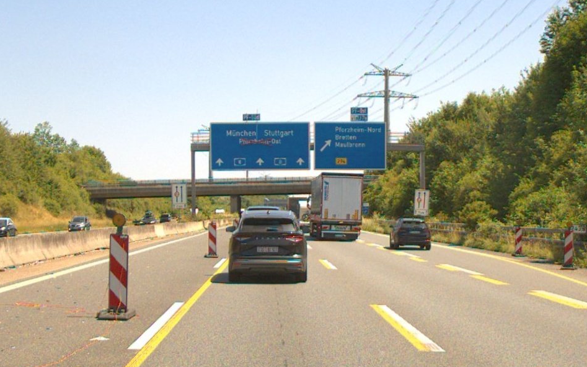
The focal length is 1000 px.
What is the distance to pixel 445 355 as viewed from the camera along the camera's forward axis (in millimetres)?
11116

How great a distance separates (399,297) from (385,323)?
15.6 ft

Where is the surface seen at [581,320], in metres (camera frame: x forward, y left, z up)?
(15.26, -4.40, -1.99)

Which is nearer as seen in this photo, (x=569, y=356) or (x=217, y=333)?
(x=569, y=356)

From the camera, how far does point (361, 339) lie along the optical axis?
1239 cm

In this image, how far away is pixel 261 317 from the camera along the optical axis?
14.9 m

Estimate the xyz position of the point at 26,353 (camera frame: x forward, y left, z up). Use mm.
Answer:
(10926, 2917, -1768)

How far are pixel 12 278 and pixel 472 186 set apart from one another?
57866 millimetres

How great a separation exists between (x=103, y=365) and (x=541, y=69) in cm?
6433

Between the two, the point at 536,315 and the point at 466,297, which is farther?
the point at 466,297

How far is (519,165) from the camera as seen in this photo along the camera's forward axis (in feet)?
215

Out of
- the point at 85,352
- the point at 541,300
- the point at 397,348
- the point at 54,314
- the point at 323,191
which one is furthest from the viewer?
the point at 323,191

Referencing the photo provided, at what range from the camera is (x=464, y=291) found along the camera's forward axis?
20741 millimetres

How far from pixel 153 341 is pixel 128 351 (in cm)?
102

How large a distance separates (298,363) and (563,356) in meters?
3.10

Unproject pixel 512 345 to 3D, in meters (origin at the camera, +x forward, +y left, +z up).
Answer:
(12.08, -2.65, -1.87)

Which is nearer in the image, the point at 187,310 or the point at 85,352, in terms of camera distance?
the point at 85,352

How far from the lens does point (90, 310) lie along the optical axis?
15594 mm

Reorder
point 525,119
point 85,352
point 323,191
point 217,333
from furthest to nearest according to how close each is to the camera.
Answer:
point 525,119, point 323,191, point 217,333, point 85,352

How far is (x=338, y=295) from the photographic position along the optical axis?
19.1 meters

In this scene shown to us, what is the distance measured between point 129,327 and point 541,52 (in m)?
58.9

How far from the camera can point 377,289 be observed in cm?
2053

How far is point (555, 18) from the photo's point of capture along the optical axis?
67.5 metres
